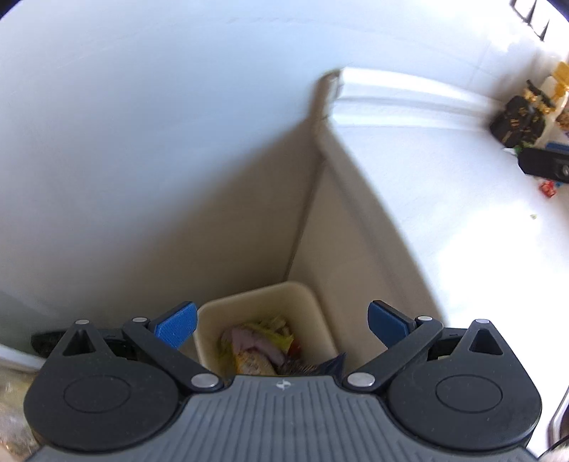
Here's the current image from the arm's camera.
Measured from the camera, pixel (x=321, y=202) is 13.4 in away.
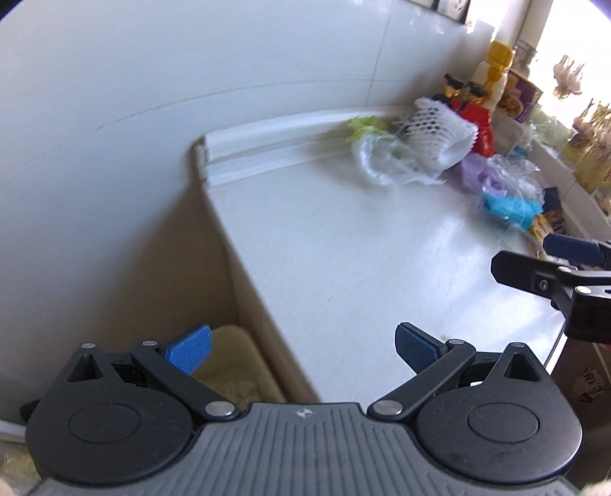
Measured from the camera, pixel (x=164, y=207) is 11.9 in away.
